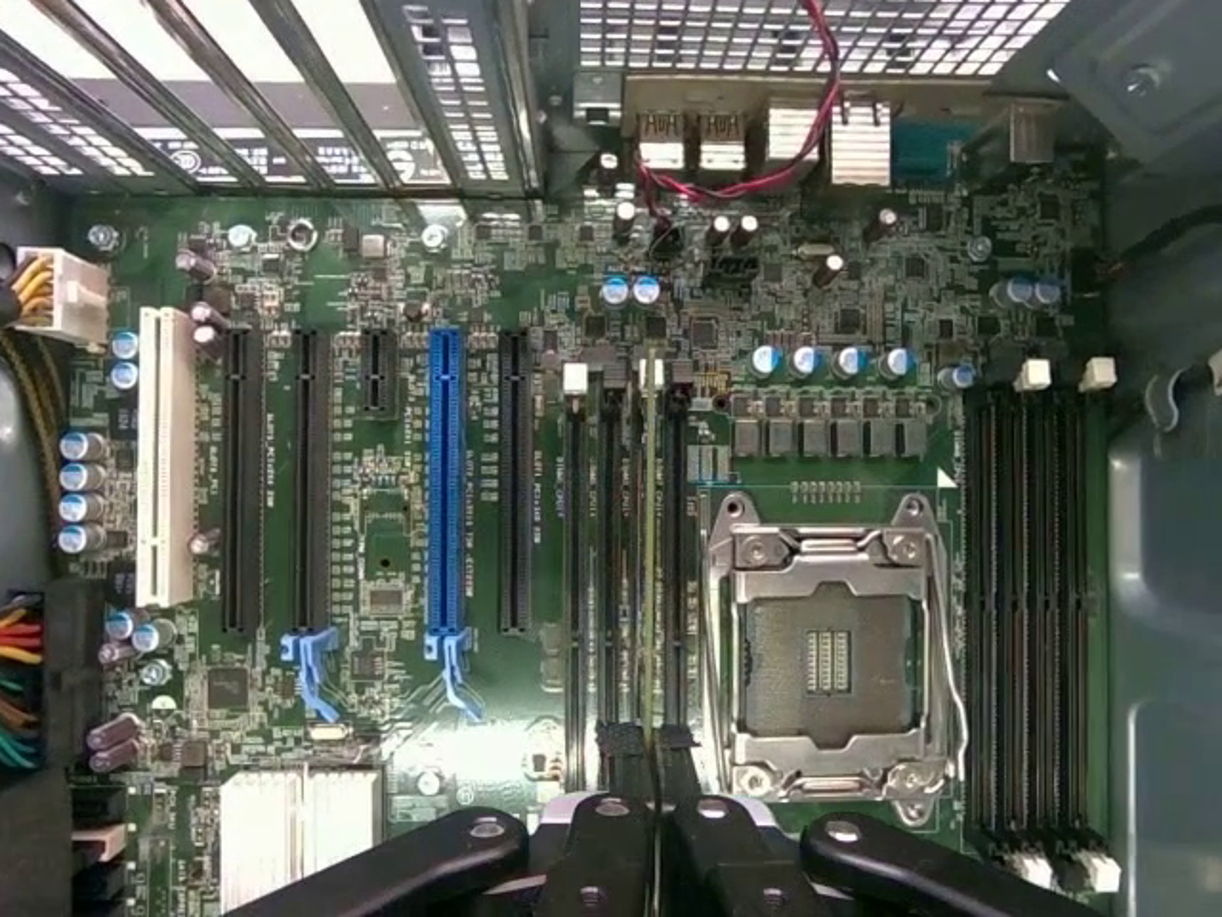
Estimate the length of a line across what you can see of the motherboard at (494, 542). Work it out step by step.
Real size ≈ 31.6 cm
Endpoints: (74, 560), (1102, 517)
Size in pixels = √((1102 − 74)² + (560 − 517)²) = 1029 px
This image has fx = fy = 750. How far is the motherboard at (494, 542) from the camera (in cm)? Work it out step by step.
Distance = focal length × real size / size in pixels = 750 × 31.6 / 1029 = 23.0 cm
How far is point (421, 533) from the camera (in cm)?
22.8
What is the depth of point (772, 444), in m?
0.227
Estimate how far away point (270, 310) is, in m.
0.228
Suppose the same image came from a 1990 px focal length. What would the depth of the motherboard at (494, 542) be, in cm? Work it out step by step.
Distance = focal length × real size / size in pixels = 1990 × 31.6 / 1029 = 61.1 cm
